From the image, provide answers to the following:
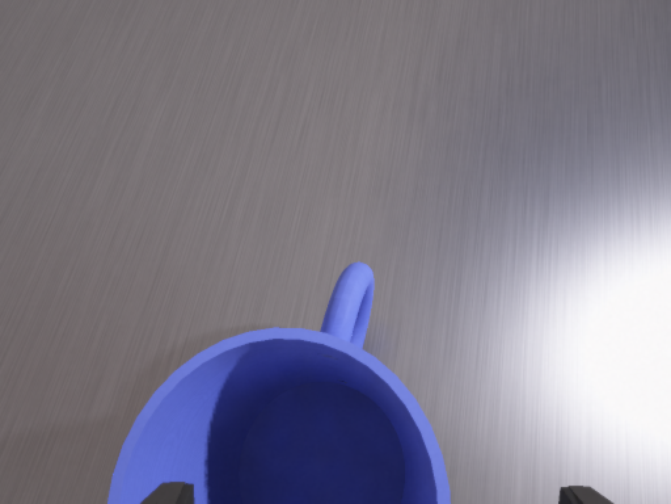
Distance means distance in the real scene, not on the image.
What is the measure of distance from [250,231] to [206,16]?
0.565 feet

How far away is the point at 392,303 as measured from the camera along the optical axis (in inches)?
9.54

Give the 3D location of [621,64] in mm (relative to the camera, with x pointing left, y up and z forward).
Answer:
(-177, 115, 287)

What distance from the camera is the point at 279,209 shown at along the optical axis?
0.267 metres

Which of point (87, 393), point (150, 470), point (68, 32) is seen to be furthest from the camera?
point (68, 32)

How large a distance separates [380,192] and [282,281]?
0.249ft

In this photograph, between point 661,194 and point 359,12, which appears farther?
point 359,12

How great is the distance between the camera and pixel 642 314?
0.231 metres

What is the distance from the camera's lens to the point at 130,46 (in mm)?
322

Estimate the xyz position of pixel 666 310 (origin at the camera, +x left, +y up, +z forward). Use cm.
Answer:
(-16.5, -2.9, 23.1)

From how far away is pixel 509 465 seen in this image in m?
0.211

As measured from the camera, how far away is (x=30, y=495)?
0.221 meters

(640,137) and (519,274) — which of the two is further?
(640,137)

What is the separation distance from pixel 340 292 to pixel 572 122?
0.209 metres

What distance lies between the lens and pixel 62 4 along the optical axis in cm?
34.2

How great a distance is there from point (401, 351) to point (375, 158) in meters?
0.114

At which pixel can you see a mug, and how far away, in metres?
(287, 420), 0.221 metres

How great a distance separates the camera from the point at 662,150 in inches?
10.38
